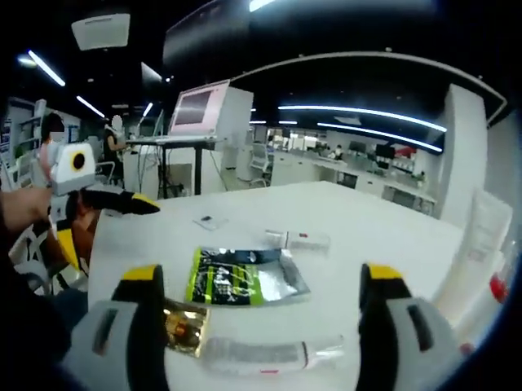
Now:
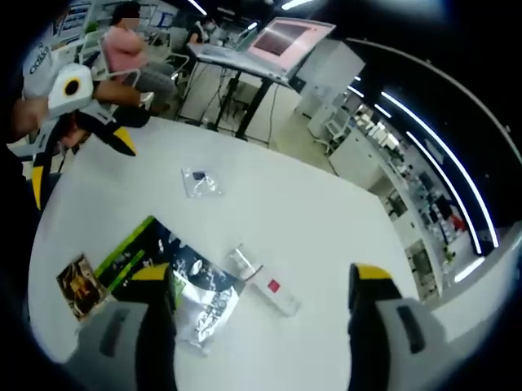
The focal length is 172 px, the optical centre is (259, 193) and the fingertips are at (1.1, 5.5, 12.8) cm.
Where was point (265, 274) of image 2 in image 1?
[293, 233]
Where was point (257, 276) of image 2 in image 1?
[289, 236]
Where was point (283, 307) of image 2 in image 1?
[321, 242]
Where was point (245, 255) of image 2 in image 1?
[274, 232]
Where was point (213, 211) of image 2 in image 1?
[233, 229]
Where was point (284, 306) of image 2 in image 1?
[321, 241]
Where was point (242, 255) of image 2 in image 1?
[272, 234]
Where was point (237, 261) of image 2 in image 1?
[272, 239]
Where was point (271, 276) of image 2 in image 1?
[297, 232]
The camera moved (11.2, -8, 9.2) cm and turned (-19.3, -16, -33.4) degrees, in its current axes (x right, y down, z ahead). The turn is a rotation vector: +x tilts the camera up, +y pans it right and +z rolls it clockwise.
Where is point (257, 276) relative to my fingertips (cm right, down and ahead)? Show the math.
In image 1: (289, 236)
Lens distortion: too large to triangulate
Depth by eye ≈ 19.4 cm
Right of the camera ≈ -0.3 cm
Down from the camera ≈ 10.3 cm
Offset = (right, down, depth) - fingertips = (-0.3, 10.3, 19.4) - (1.1, 5.5, 12.8) = (-1.4, 4.8, 6.6) cm
Would the fingertips close on that exact spot? no
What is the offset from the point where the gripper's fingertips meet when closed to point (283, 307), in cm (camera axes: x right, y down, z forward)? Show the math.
In image 1: (321, 242)
Lens distortion: too large to triangulate
Depth by eye ≈ 18.1 cm
Right of the camera ≈ 3.0 cm
Down from the camera ≈ 14.5 cm
Offset = (right, down, depth) - fingertips = (3.0, 14.5, 18.1) - (1.1, 5.5, 12.8) = (1.9, 9.0, 5.3) cm
Would the fingertips close on that exact spot? no
